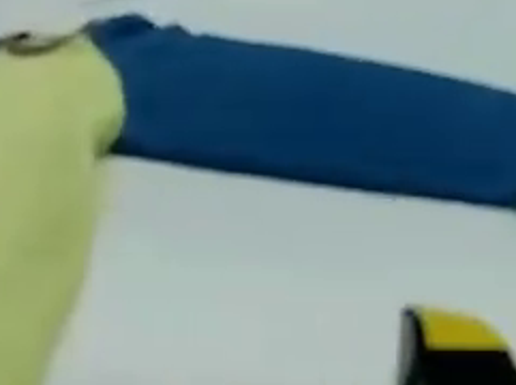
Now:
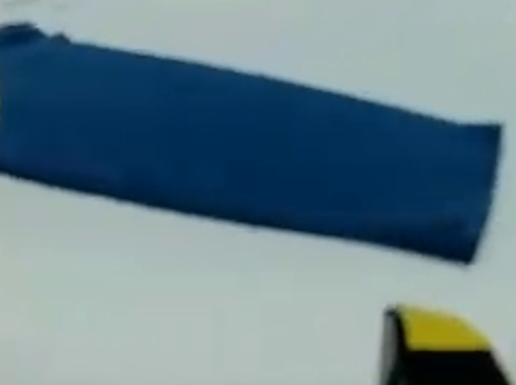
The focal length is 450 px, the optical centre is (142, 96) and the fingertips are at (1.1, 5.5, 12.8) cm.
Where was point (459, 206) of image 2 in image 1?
out of view
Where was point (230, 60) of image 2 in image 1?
[339, 48]
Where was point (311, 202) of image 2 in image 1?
[445, 173]
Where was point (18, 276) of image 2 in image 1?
[175, 256]
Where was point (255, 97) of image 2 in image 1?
[371, 80]
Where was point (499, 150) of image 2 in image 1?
out of view
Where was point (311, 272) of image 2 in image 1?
[454, 236]
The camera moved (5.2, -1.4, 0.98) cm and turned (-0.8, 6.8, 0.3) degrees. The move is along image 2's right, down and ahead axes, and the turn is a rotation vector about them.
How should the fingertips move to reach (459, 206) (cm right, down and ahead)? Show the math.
Same point in image 1: out of view, so can't triangulate
Depth by eye ≈ 16.5 cm
Right of the camera ≈ 14.6 cm
Down from the camera ≈ 5.1 cm
From the fingertips = (right, down, depth) - fingertips = (14.6, 5.1, 16.5) - (1.1, 5.5, 12.8) = (13.5, -0.4, 3.7) cm
Between the fingers? no
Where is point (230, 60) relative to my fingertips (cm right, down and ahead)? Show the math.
Same point in image 1: (339, 48)
Lens distortion: too large to triangulate
Depth by eye ≈ 30.9 cm
Right of the camera = (x - centre x) × depth / focal length = (230 - 142) × 30.9 / 450 = 6.0 cm
Down from the camera = (y - centre y) × depth / focal length = (60 - 96) × 30.9 / 450 = -2.5 cm
From the fingertips = (right, down, depth) - fingertips = (6.0, -2.5, 30.9) - (1.1, 5.5, 12.8) = (4.9, -8.0, 18.1) cm
Between the fingers? no
